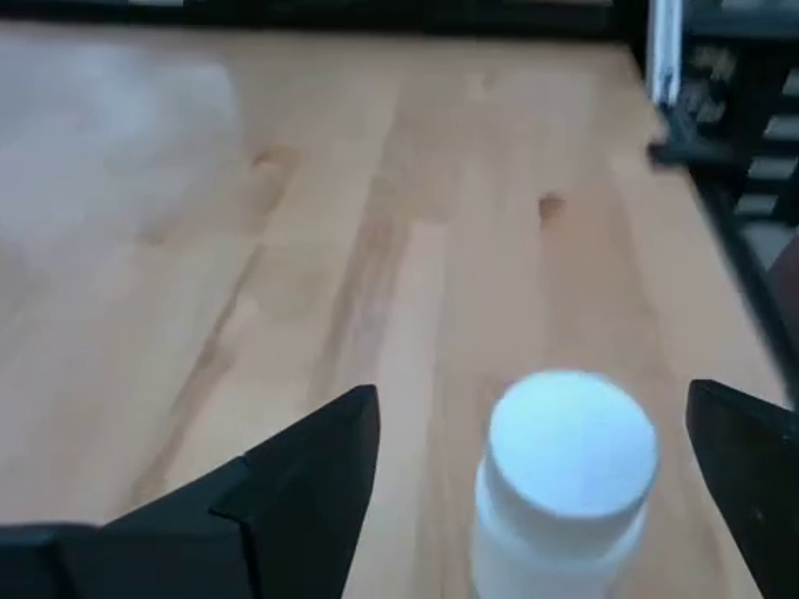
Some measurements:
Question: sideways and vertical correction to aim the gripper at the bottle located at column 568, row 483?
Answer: 0.7 cm to the right, then 1.3 cm down

